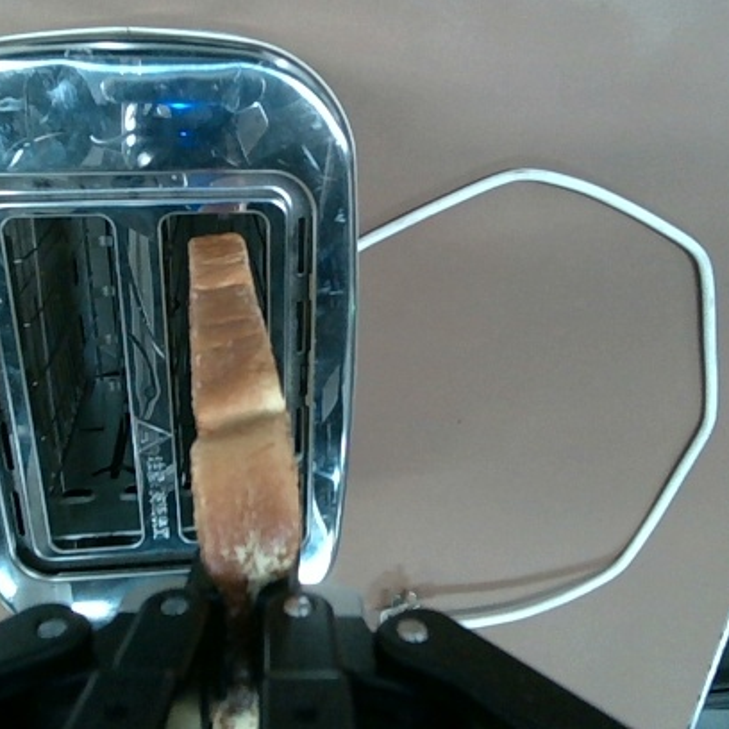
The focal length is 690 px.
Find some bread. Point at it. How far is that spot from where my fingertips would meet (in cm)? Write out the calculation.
Where the fingertips would meet: at (257, 554), depth ≈ 16.4 cm
Bread: at (242, 408), depth ≈ 14.1 cm
Ahead = object depth - fingertip depth = 14.1 - 16.4 = -2.3 cm
Right of the fingertips ≈ -0.2 cm
Down from the fingertips ≈ -3.8 cm
Total distance = √(ahead² + right² + down²) = √((-2.3)² + (-0.2)² + (-3.8)²) = 4.4 cm
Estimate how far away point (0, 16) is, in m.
0.365
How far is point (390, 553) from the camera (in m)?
0.535
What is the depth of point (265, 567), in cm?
12.4
